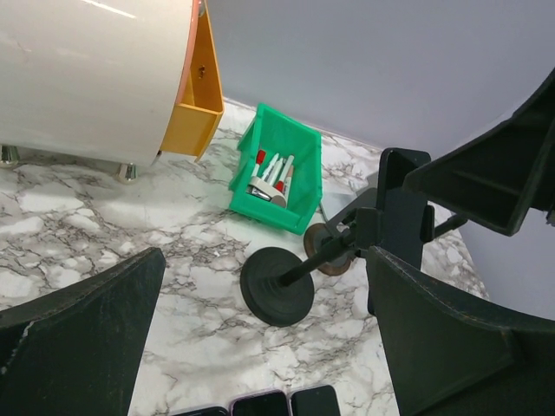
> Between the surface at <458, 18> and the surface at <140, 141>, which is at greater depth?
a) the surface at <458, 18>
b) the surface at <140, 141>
a
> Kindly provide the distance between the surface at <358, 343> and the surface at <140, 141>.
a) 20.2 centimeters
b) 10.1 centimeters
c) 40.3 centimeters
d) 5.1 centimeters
c
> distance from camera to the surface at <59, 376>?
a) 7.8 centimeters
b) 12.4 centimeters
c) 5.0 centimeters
a
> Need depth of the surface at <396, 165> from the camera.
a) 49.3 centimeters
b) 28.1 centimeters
b
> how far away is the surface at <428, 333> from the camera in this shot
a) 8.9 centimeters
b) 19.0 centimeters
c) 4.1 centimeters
a
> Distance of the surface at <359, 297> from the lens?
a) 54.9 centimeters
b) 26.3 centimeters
a
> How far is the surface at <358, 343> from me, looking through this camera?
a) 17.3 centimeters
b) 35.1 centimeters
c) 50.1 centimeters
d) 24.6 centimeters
c
